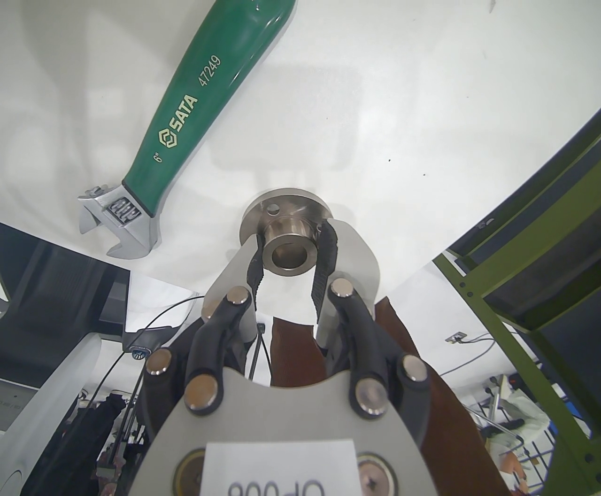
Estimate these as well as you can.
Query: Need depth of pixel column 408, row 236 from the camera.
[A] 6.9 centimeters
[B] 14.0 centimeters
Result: [B] 14.0 centimeters
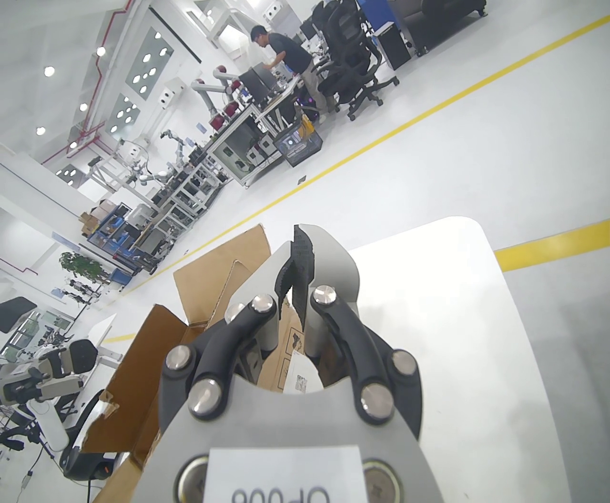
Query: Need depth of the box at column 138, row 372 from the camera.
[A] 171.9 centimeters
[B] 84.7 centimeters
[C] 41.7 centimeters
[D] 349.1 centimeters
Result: [C] 41.7 centimeters
